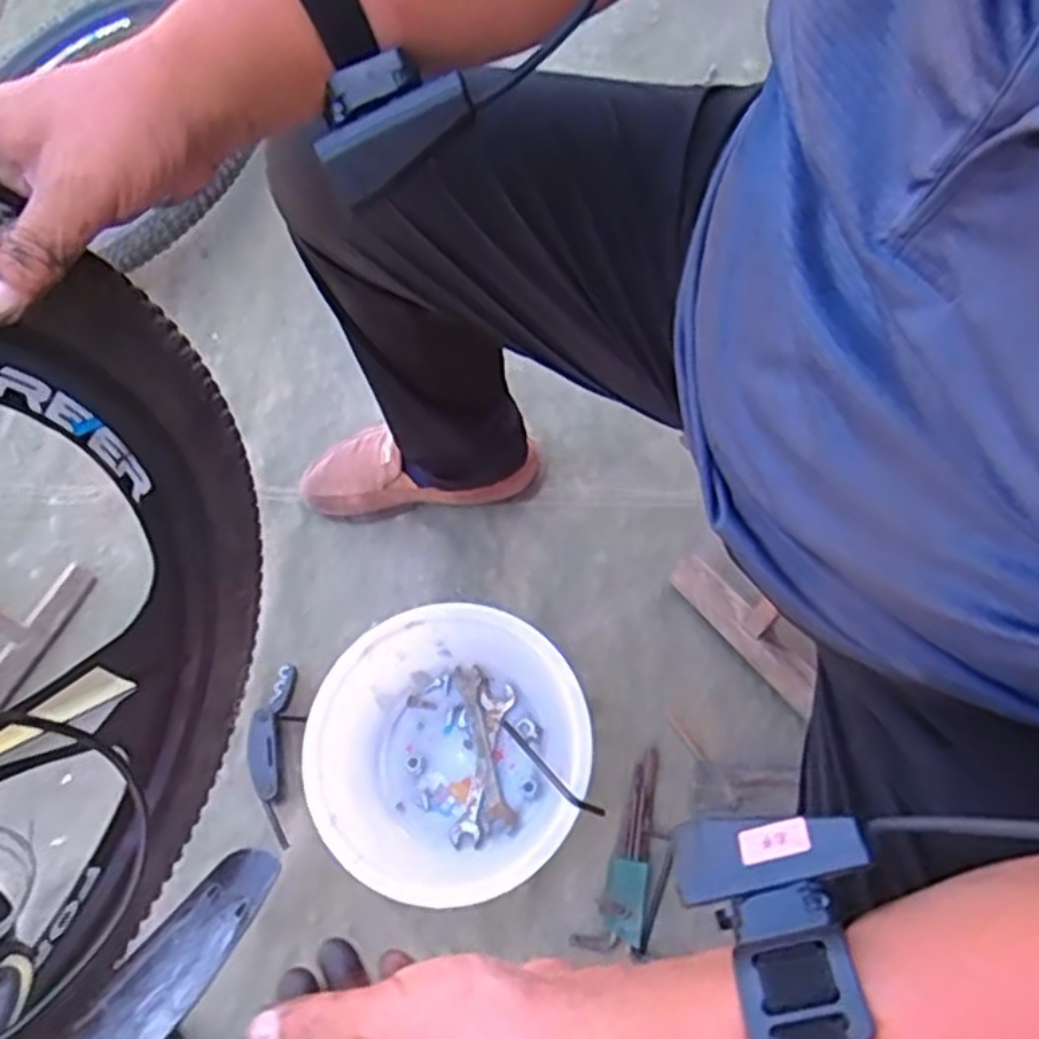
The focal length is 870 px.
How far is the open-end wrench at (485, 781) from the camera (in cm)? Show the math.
Edges: (478, 667), (475, 847)
Actual span across the view ≈ 17.0 cm
Span in the image = √((478 − 475)² + (847 − 667)²) = 180 px
Distance from the camera = focal length × actual span ÷ span in the image = 870 × 17.0 ÷ 180 = 82.2 cm
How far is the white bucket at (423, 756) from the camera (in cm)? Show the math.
Edges: (447, 602), (447, 909)
Actual span across the view ≈ 27.8 cm
Span in the image = 909 − 602 = 307 px
Distance from the camera = focal length × actual span ÷ span in the image = 870 × 27.8 ÷ 307 = 78.8 cm
